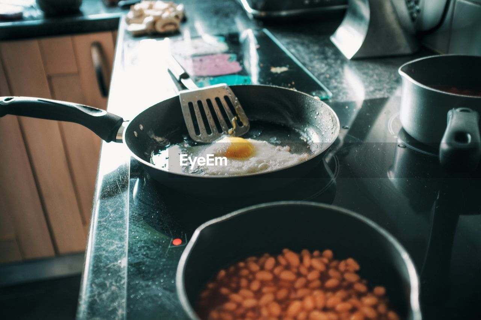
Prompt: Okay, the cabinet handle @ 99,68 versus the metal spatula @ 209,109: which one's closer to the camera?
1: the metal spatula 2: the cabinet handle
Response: 1

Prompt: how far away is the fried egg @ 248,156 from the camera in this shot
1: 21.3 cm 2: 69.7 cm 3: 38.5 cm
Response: 2

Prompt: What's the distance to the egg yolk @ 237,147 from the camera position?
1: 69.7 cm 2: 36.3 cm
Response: 1

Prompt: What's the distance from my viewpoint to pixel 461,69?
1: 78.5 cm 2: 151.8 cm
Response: 1

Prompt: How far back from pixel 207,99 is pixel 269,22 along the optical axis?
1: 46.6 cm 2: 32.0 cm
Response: 1

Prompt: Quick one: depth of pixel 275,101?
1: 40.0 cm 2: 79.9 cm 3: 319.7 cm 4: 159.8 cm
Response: 2

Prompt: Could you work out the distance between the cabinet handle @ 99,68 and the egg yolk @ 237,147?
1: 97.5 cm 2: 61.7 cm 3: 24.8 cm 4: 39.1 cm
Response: 2

